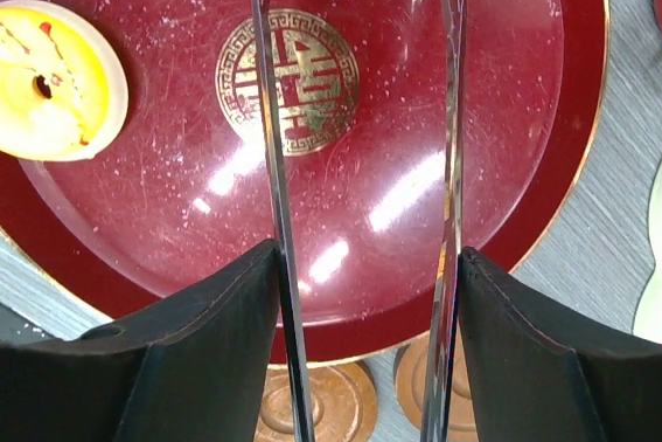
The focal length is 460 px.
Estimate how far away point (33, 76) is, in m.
0.193
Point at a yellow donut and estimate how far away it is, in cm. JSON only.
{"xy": [53, 78], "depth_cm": 18.3}
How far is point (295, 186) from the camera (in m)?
0.242
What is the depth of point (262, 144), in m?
0.232
